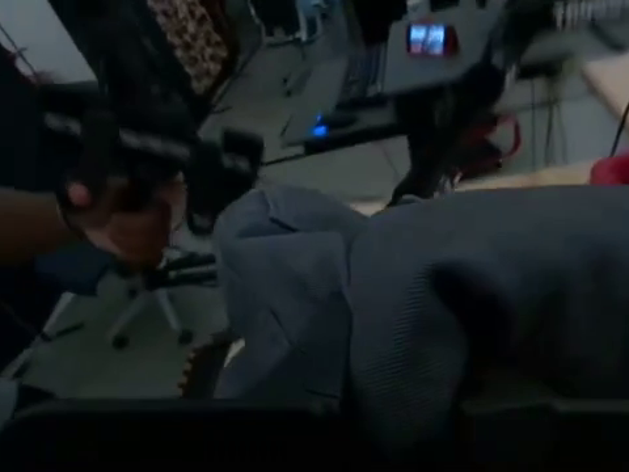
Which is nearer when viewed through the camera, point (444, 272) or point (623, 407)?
point (623, 407)

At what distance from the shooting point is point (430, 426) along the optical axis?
67 mm

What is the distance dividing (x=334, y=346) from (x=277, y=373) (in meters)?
0.013

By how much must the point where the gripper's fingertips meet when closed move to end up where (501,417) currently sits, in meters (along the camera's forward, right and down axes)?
(-0.059, 0.007, 0.002)

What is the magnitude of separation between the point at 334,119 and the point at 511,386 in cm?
132.6

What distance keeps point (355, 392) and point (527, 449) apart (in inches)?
1.23

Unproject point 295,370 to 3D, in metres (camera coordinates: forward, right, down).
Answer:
(0.067, -0.003, 0.021)

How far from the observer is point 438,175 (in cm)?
70.4

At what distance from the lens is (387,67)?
1.285 metres

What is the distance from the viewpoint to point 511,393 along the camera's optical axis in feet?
0.194

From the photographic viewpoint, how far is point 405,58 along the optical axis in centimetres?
128.2

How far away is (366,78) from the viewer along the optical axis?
4.852ft

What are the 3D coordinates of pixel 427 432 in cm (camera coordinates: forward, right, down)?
(6.7, 1.8, 3.1)

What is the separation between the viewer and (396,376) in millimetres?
71

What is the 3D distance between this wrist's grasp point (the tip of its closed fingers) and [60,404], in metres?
0.080

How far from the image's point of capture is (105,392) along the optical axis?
1.853m

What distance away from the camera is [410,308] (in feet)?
0.255

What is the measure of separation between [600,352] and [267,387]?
0.245 ft

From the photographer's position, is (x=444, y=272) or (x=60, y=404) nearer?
(x=60, y=404)

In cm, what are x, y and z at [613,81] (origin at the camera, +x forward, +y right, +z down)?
(102.5, 73.8, -38.0)

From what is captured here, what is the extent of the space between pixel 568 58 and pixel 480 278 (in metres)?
1.176

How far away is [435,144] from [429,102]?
523 millimetres
